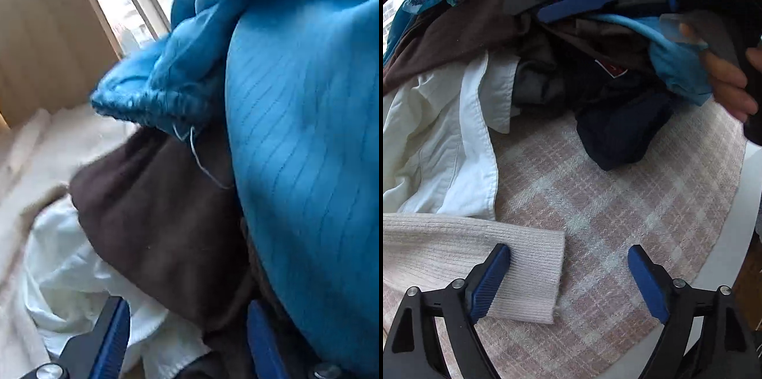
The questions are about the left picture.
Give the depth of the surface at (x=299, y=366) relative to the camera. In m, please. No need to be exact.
0.07 m.
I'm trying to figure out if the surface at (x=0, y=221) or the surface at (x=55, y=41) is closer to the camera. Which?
The surface at (x=0, y=221).
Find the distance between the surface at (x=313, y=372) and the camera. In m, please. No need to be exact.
0.07 m.
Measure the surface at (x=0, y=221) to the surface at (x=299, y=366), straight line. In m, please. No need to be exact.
0.52 m.
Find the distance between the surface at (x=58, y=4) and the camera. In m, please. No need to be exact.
0.55 m.
